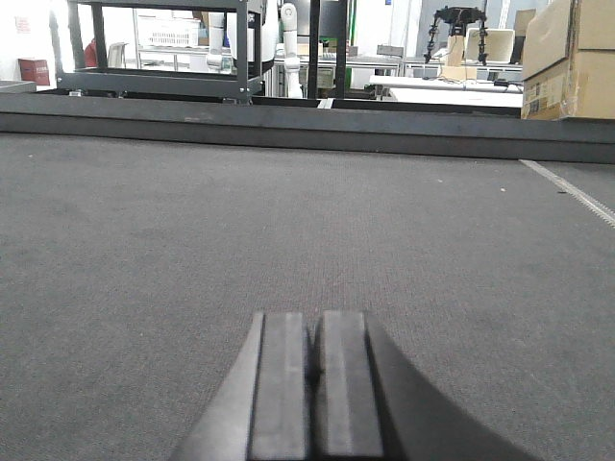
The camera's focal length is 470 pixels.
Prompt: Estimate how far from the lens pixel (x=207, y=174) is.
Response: It's roughly 0.763 m from the lens.

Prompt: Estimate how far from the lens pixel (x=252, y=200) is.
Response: It's roughly 0.662 m from the lens.

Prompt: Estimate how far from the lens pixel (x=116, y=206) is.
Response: It's roughly 0.621 m from the lens.

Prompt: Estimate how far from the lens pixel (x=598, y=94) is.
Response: It's roughly 0.847 m from the lens.

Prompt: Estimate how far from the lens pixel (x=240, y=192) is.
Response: It's roughly 0.690 m from the lens.

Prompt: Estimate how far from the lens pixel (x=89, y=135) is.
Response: It's roughly 0.972 m from the lens.

